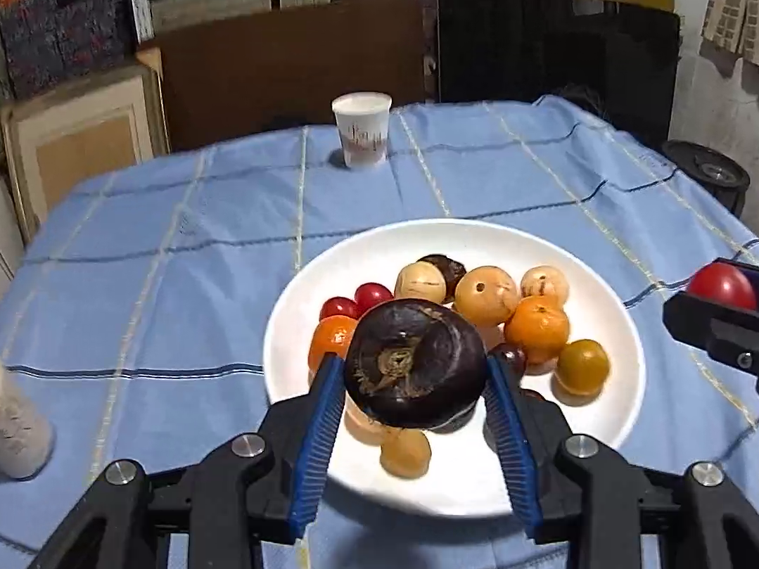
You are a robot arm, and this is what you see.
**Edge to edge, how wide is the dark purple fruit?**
3.9 cm

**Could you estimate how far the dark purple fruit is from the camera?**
11.1 cm

